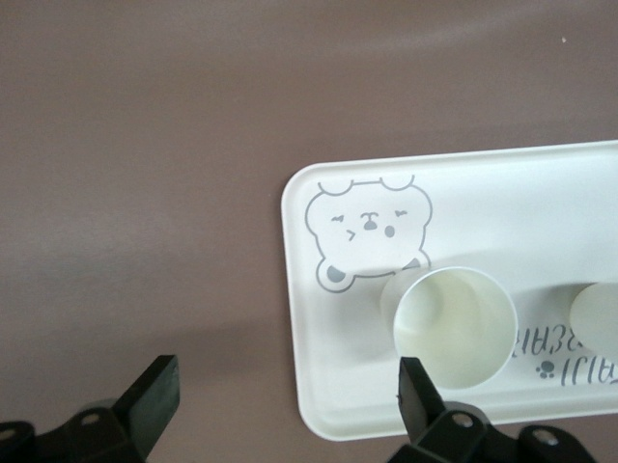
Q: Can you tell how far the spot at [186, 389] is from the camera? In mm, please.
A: 304mm
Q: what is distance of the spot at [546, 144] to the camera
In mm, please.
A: 308mm
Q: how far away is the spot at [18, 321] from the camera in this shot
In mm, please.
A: 300mm
